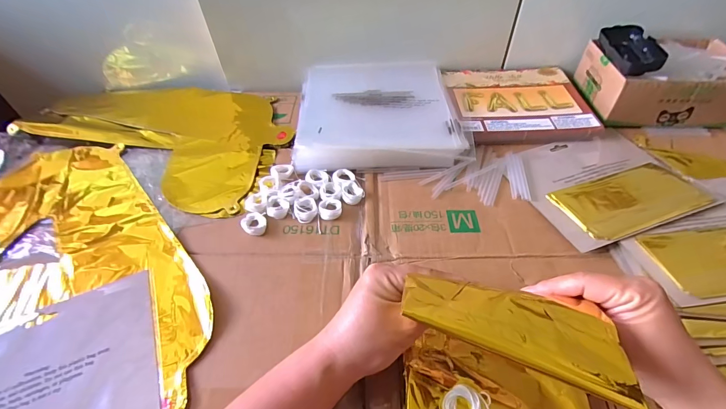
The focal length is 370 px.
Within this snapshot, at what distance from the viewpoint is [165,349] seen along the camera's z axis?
1.082 feet

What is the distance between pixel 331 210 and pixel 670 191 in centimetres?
39.6

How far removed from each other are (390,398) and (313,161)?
0.925 ft

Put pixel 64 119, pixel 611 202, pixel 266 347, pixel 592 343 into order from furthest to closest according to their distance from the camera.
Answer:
pixel 64 119 > pixel 611 202 > pixel 266 347 > pixel 592 343

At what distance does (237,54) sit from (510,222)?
510 millimetres

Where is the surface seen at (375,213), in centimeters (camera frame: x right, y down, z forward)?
(1.5, 1.0, 42.8)

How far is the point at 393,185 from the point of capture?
45.7cm

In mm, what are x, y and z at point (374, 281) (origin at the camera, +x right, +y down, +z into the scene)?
(9, 59, 281)

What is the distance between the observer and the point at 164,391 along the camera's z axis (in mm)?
302

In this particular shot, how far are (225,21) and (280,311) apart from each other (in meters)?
0.485

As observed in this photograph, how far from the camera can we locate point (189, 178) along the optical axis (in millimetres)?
468

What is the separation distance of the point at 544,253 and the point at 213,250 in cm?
35.3

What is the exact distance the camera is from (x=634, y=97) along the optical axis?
48.2 cm

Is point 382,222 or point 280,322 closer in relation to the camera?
point 280,322

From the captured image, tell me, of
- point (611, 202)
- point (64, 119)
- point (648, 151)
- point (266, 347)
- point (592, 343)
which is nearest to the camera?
point (592, 343)

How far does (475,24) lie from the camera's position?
717 mm

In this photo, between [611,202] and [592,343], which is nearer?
[592,343]

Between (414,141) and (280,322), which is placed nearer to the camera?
(280,322)

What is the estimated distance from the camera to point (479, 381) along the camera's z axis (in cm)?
29.8

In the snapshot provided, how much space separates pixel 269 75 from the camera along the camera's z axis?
26.27 inches

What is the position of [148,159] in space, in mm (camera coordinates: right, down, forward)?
(-302, -63, 515)

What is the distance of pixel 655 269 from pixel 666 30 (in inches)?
26.62

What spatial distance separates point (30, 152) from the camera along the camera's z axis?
0.540m
